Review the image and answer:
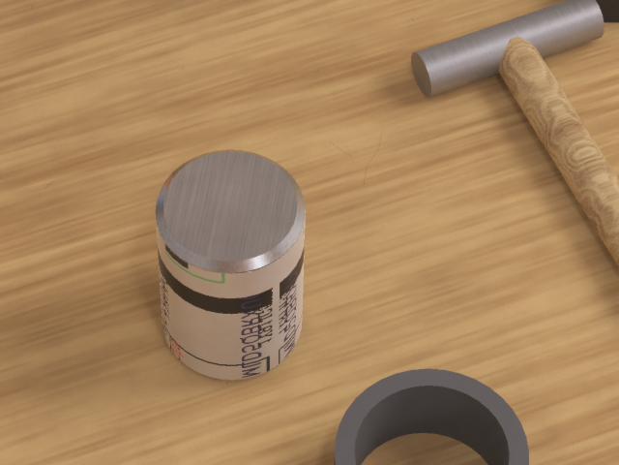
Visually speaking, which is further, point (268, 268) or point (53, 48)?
point (53, 48)

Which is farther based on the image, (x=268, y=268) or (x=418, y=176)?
(x=418, y=176)

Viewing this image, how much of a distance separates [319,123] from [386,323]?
13.7 cm

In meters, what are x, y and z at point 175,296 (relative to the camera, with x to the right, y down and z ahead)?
(-0.067, 0.032, 1.171)

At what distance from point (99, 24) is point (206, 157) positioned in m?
0.217

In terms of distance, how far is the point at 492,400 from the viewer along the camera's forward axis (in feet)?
3.808

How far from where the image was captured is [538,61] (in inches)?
51.69

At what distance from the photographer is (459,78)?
4.317 feet

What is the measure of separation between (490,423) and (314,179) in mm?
200

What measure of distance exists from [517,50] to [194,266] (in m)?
0.278

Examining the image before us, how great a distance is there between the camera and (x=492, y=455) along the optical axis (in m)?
1.182

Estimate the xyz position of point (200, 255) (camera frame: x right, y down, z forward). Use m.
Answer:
(-0.053, 0.011, 1.132)

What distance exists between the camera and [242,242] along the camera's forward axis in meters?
1.136

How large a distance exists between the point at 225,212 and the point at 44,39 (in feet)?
0.823

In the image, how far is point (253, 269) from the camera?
44.59 inches

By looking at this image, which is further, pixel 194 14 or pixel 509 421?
pixel 194 14

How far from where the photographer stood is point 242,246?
1.135 metres

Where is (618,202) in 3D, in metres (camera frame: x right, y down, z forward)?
(0.167, -0.016, 1.257)

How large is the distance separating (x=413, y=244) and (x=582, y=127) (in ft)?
0.380

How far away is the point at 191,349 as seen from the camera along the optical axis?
1201 mm

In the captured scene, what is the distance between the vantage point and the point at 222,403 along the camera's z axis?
1212 millimetres
